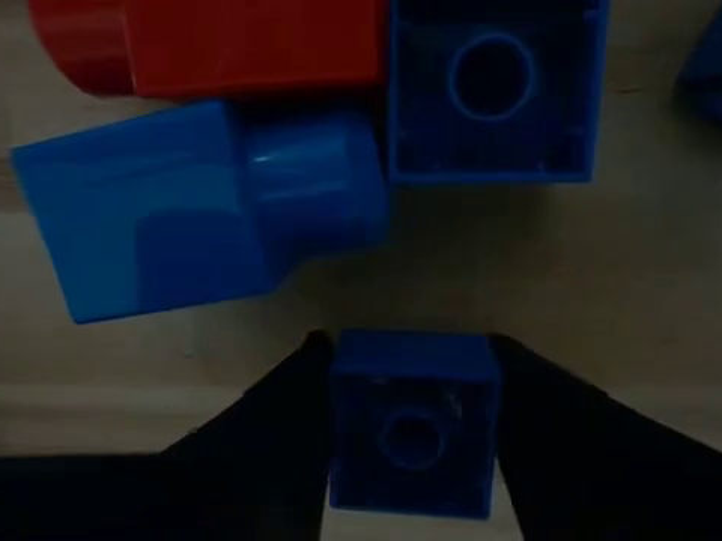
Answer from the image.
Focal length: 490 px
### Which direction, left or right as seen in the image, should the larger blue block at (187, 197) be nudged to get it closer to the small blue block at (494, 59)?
right

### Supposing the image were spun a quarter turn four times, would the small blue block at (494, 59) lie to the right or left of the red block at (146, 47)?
right

